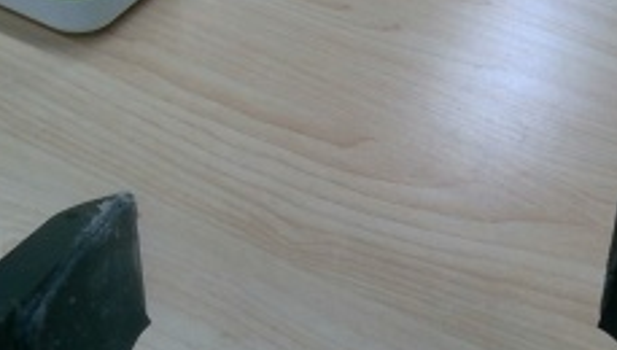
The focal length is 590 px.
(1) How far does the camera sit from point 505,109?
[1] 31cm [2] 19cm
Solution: 1
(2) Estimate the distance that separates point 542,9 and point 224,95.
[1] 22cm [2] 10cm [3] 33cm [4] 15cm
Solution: 1
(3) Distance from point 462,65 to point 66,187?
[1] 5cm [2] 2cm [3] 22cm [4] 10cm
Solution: 3
